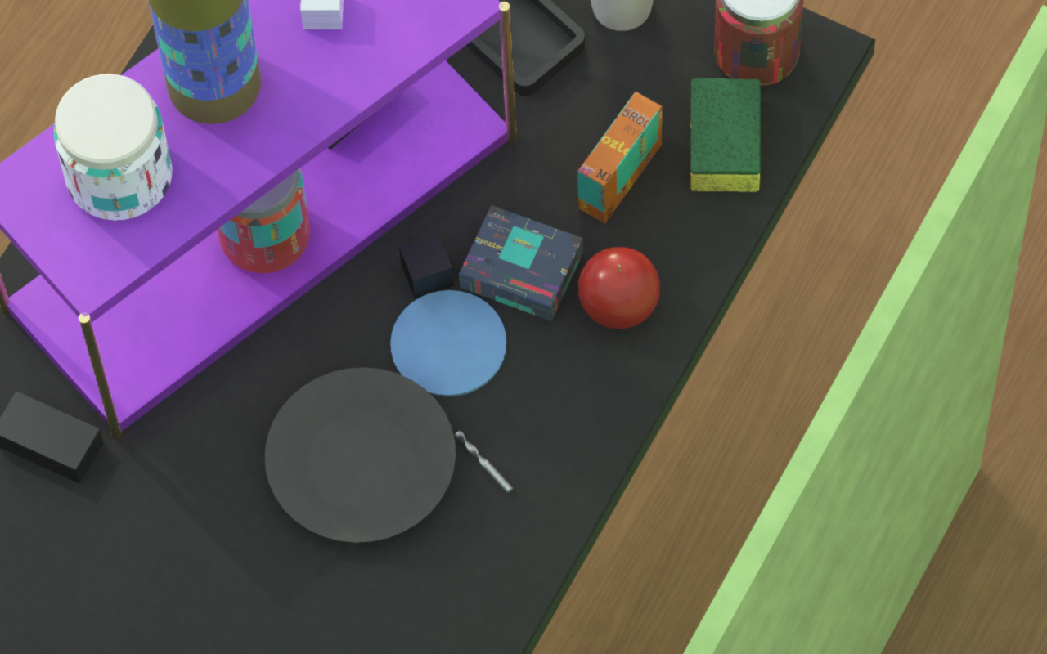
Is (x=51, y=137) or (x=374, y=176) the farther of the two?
(x=374, y=176)

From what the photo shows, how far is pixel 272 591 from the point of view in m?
3.383

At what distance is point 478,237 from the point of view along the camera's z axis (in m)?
3.486

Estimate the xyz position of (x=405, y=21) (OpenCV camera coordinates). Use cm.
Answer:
(-9.6, -24.7, 335.0)

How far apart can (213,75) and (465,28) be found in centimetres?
22.6

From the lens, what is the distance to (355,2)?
3.359 meters

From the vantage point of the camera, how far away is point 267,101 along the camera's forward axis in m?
3.322

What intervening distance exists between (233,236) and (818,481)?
53.3cm

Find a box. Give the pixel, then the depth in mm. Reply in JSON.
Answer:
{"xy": [521, 262], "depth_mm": 3474}

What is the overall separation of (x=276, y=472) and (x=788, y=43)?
56.9 centimetres

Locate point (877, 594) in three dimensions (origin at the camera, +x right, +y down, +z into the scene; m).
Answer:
(0.337, 0.255, 3.948)

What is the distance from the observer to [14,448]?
342.8cm

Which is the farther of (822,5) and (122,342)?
(822,5)

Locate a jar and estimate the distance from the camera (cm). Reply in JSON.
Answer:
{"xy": [112, 147], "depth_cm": 319.5}

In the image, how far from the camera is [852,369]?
328.5 centimetres

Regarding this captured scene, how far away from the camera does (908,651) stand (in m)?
4.180

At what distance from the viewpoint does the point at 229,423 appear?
135.77 inches

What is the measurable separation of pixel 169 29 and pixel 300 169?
1.205 ft
